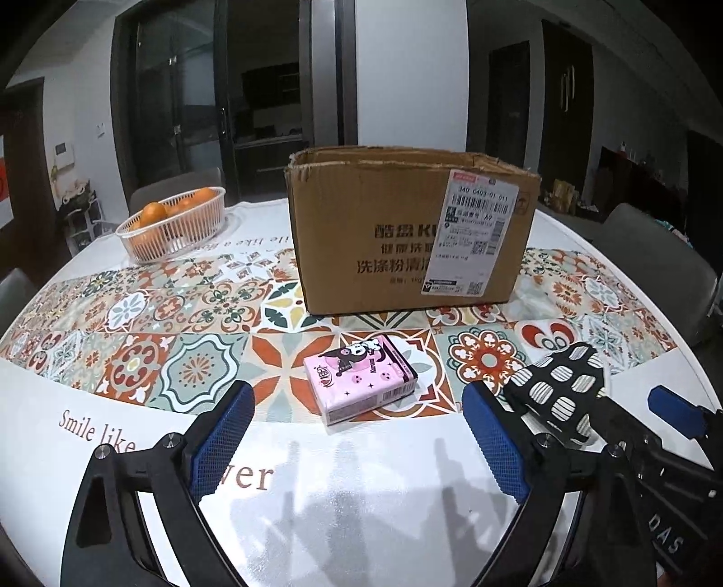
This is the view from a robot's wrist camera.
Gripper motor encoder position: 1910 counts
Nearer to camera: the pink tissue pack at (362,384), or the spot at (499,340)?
the pink tissue pack at (362,384)

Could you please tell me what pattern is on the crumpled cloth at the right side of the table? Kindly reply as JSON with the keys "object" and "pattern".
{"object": "crumpled cloth", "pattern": "white striped spots on a black background"}

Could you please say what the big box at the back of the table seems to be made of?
Corrugated cardboard

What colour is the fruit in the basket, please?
Orange

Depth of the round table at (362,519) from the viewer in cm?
13.1cm

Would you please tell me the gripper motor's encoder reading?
1910 counts

